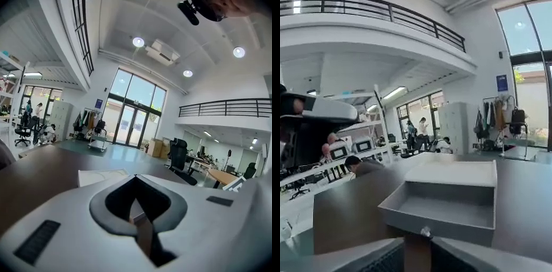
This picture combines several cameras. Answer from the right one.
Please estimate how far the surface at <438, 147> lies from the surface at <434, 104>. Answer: 2.59 m.
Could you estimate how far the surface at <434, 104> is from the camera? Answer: 5.72 m.
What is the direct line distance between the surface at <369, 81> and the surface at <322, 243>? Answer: 4.21 m.
